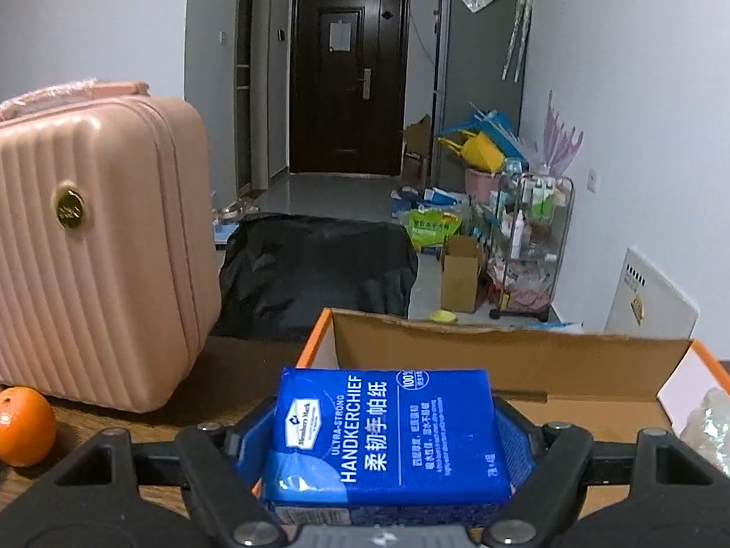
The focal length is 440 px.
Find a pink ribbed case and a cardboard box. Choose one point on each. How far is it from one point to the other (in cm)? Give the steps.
Pink ribbed case: pixel (102, 312), depth ≈ 24.6 cm
Cardboard box: pixel (462, 259), depth ≈ 192.6 cm
Difference in the image plane ≈ 55.2 cm
Depth difference = 192.6 − 24.6 = 168.0 cm
Distance = √(difference in the image plane² + depth difference²) = √(55.2² + 168.0²) = 176.8 cm
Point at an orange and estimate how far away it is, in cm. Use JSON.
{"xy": [18, 420], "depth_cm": 22.0}
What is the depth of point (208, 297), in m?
0.354
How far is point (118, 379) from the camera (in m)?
0.271
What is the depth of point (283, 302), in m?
1.080
